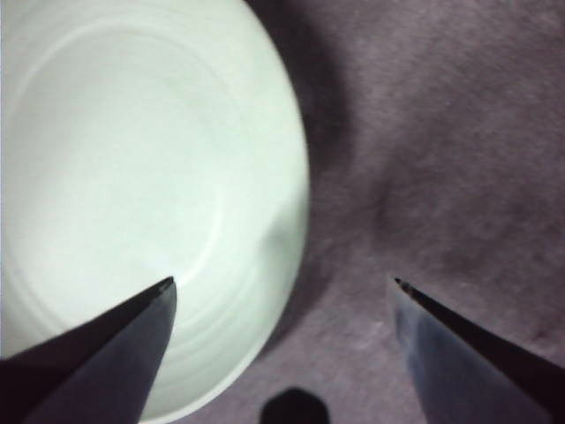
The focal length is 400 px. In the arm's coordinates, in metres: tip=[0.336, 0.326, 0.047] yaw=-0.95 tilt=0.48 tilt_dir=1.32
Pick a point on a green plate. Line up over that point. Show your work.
Green plate: pixel (142, 194)
Spot straight below the gripper: (296, 282)
Gap right in the picture ≈ -0.081 m
Gap up in the picture ≈ 0.032 m
Picture right, in the arm's axes = (cos(yaw), sin(yaw)) = (cos(-0.95), sin(-0.95)) = (0.582, -0.813)
Picture up, in the arm's axes = (-sin(yaw), cos(yaw)) = (0.813, 0.582)
Move = gap right × picture right + gap up × picture up = -0.081 × (0.582, -0.813) + 0.032 × (0.813, 0.582) = (-0.021, 0.084) m
Target = tip + move = (0.336, 0.326) + (-0.021, 0.084) = (0.315, 0.410) m
Distance to move = √((-0.021)² + 0.084²) = 0.087 m
Lined up before the move (within 0.02 m)? 0.087 ≥ 0.02, so no
